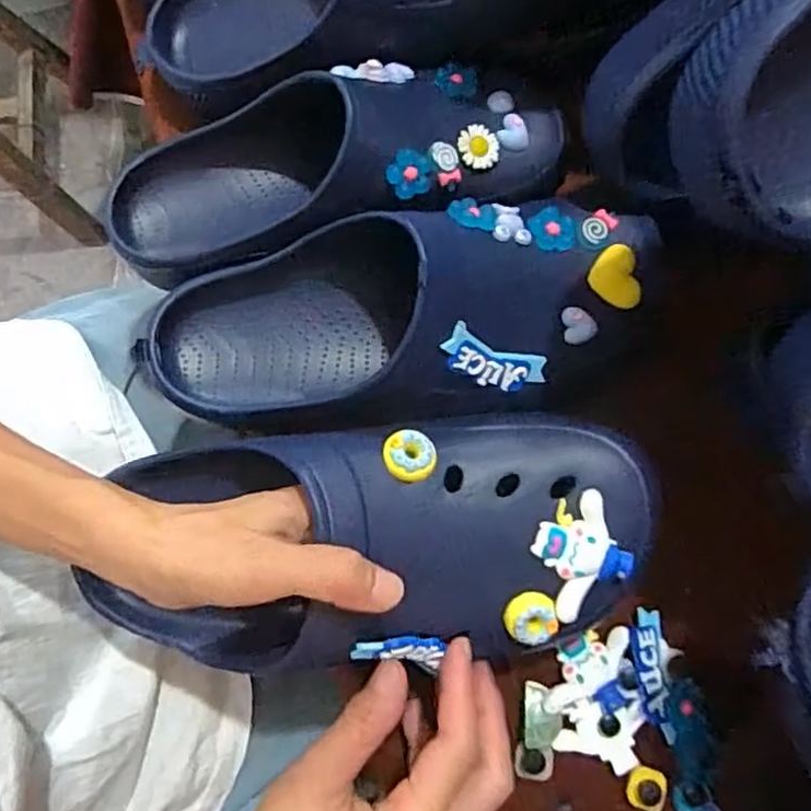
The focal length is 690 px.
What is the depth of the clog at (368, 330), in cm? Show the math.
Opposite edges: (139, 344), (656, 297)
Physical span ≈ 26.0 cm
Span in pixels = √((656 - 139)² + (344 - 297)²) = 519 px
Distance from the camera = focal length × physical span / span in pixels = 690 × 26.0 / 519 = 34.6 cm
